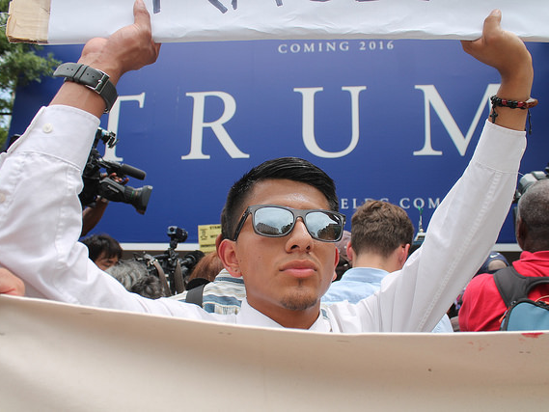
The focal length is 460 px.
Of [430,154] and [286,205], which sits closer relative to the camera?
[286,205]

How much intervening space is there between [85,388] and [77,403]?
3 cm

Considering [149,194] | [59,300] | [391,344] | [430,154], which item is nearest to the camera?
[391,344]

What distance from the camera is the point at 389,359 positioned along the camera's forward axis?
918 millimetres

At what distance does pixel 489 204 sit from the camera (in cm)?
126

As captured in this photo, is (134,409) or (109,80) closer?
(134,409)

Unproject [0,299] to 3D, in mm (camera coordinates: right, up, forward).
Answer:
(-605, -207, 1017)

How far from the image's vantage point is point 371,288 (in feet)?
6.90

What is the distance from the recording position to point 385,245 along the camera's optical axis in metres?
2.31

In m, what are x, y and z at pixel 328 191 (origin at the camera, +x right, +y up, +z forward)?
(0.18, 0.05, 1.50)

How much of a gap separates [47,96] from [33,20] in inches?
189

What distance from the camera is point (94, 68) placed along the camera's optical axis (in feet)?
4.05

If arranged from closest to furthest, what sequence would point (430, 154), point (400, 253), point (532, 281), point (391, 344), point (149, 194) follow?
1. point (391, 344)
2. point (532, 281)
3. point (400, 253)
4. point (149, 194)
5. point (430, 154)

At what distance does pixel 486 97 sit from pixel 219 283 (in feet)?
13.2

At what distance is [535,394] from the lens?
3.04 ft

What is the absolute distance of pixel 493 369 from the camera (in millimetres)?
920

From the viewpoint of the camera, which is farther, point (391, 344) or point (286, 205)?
point (286, 205)

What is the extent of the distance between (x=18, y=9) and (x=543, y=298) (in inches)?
80.4

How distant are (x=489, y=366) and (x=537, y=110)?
4.66 meters

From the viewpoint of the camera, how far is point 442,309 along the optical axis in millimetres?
1344

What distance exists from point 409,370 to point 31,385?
79 centimetres

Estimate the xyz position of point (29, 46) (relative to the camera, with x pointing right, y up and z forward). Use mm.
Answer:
(-3233, 2101, 6074)

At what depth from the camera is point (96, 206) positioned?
3580 mm
